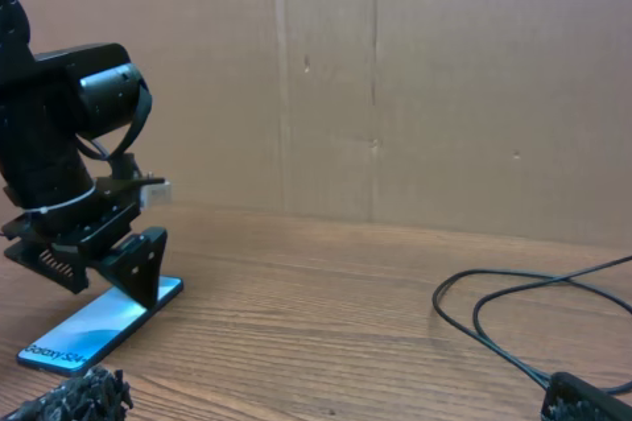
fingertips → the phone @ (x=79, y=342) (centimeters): 39.1
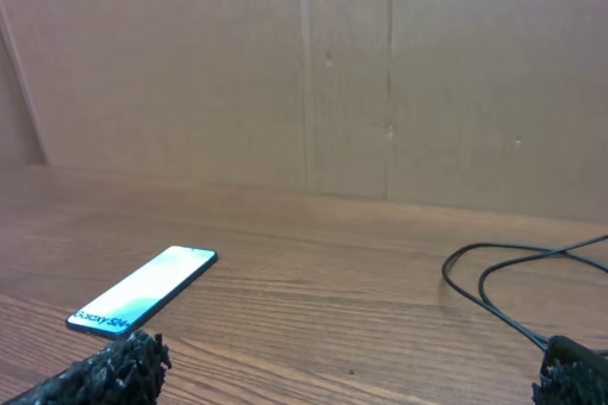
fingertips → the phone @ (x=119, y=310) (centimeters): 39.4
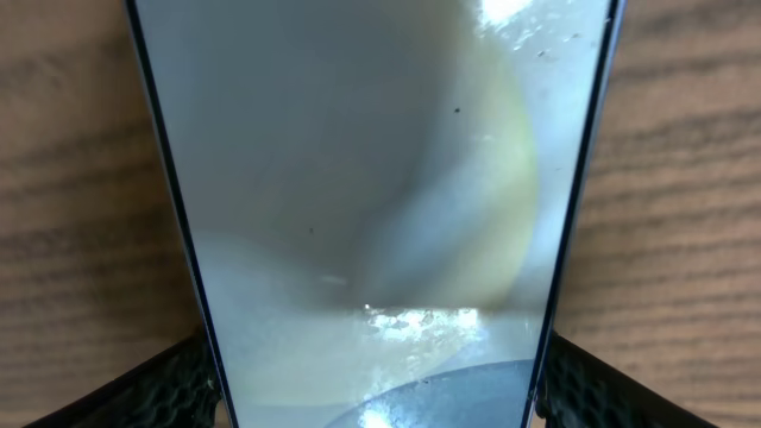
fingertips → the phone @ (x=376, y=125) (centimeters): 5.7
